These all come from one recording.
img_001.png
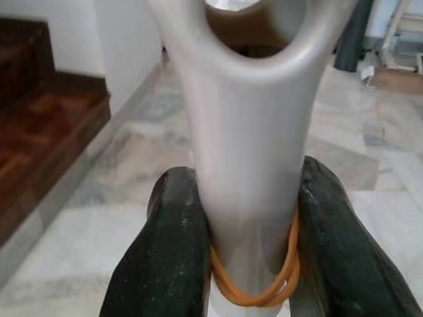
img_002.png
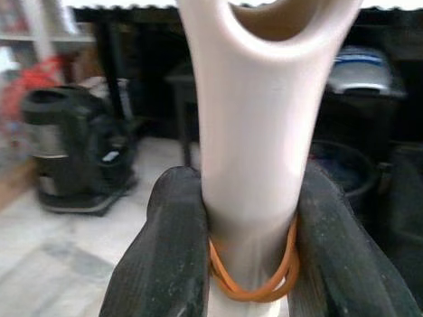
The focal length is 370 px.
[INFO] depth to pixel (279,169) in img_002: 68 mm.
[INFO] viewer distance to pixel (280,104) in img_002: 61 mm.
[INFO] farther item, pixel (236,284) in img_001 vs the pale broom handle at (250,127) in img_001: Pixel (236,284) in img_001.
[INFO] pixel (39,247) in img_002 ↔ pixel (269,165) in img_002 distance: 1242 mm.
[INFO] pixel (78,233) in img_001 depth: 1033 mm.
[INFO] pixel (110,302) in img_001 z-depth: 61 mm.
